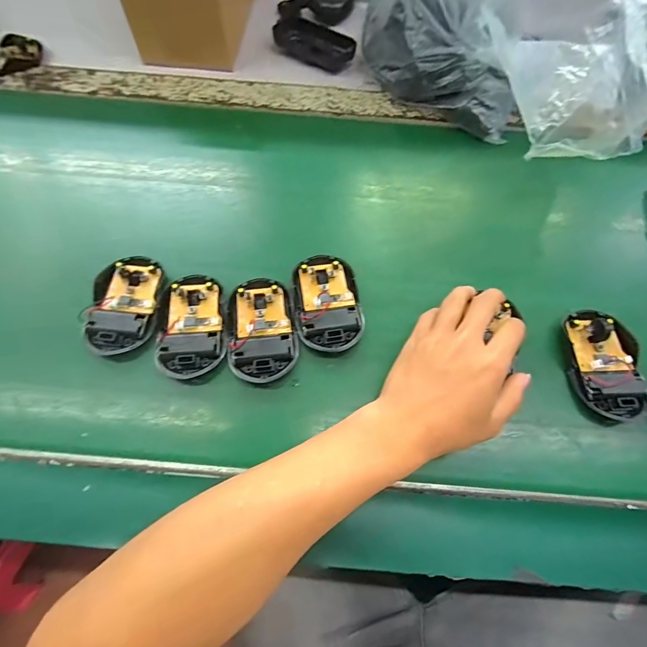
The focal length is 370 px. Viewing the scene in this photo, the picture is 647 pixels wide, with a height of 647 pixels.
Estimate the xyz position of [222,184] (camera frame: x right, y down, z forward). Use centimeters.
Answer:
(-11.0, -15.2, 40.2)

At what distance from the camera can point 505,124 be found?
43.5 cm

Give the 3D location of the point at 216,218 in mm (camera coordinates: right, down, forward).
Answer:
(-112, -109, 385)

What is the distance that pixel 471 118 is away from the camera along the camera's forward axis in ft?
1.393

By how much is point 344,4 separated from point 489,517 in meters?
0.658

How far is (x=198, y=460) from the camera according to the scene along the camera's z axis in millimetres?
288

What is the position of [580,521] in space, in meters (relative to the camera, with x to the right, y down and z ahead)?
(0.193, 0.149, 0.277)

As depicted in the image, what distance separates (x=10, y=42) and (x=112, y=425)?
1.747ft

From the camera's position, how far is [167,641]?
192 millimetres

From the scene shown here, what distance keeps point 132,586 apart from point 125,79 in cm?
54.1

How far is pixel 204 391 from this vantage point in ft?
1.006

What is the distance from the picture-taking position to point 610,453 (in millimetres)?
295

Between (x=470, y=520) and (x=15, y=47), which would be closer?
(x=470, y=520)

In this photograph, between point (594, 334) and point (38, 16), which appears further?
point (38, 16)

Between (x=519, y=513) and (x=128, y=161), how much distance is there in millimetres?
503

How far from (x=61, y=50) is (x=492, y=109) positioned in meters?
0.744

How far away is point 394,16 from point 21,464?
1.748ft

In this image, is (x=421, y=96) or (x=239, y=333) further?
(x=421, y=96)

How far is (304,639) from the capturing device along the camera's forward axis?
372 mm

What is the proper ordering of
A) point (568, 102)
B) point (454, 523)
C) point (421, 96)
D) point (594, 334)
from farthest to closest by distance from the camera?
point (421, 96) > point (568, 102) > point (594, 334) > point (454, 523)

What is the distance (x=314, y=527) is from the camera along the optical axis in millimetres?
232

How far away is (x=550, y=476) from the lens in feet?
0.958

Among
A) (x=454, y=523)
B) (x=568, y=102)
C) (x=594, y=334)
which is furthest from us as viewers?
(x=568, y=102)
